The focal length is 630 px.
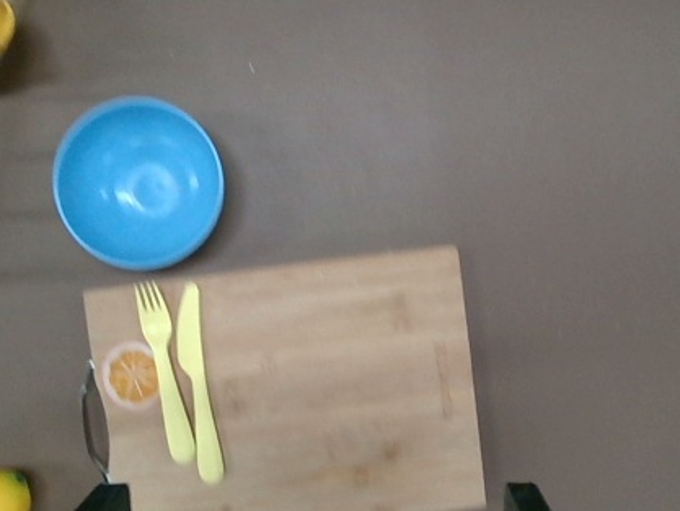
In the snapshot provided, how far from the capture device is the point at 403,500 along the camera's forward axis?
563 millimetres

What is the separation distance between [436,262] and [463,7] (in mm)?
231

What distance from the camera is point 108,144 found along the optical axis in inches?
20.90

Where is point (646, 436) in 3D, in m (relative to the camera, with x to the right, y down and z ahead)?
(0.288, 0.170, 0.580)

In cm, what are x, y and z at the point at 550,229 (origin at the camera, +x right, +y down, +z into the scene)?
(19.3, -2.4, 57.3)

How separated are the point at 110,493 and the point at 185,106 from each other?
18.23 inches

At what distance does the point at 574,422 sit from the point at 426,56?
1.187 feet

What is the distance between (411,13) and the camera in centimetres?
56.5

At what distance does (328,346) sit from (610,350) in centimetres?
26.2

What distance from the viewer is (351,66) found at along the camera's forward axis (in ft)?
1.851

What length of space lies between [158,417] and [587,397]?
389 mm

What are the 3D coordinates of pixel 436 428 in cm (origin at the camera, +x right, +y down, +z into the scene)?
(8.6, 15.5, 56.2)

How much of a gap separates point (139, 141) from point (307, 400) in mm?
266

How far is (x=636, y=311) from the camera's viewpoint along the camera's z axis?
577 mm

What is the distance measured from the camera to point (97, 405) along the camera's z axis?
1.842 ft

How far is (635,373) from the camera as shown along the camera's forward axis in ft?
1.898

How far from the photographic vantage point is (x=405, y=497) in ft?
1.846

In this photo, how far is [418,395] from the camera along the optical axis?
0.560 metres
